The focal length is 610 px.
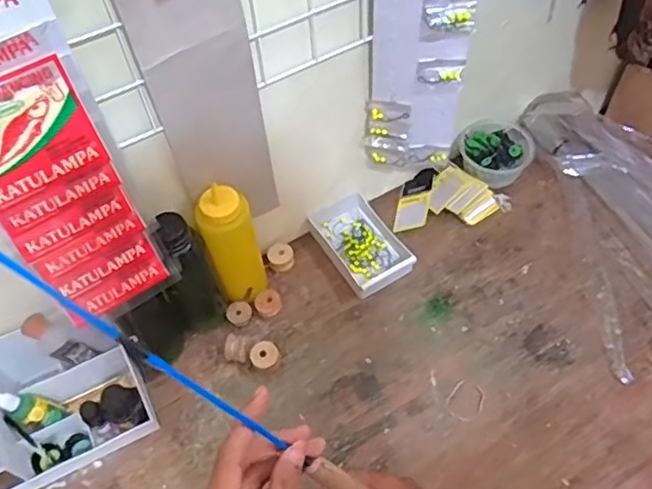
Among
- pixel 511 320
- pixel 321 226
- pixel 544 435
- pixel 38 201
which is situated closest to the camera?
pixel 38 201

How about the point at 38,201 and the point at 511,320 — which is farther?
the point at 511,320

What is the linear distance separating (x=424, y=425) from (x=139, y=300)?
0.346 m

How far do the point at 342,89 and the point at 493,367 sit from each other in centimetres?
37.3

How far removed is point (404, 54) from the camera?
2.099 feet

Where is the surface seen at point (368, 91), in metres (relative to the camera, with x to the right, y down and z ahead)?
(0.049, -0.175, 0.698)

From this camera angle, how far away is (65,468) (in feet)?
2.242

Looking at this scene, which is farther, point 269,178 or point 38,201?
point 269,178

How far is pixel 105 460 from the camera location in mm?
690

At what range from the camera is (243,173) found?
0.683m

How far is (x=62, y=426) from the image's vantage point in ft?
2.269

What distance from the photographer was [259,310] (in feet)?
2.526

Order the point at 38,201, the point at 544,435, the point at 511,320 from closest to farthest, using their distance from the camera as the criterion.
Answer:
the point at 38,201 → the point at 544,435 → the point at 511,320

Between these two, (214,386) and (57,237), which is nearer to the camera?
(57,237)

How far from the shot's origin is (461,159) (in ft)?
2.779

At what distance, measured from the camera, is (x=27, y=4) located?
0.420 m

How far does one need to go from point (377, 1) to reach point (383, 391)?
16.97 inches

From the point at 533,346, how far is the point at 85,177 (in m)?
0.536

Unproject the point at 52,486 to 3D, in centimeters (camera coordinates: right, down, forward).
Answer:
(-30.0, 26.6, 67.4)

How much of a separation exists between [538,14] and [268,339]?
528 millimetres

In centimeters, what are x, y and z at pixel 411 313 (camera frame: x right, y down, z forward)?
(10.8, 8.7, 77.0)

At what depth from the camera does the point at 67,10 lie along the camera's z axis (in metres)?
0.452

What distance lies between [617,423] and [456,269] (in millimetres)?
257
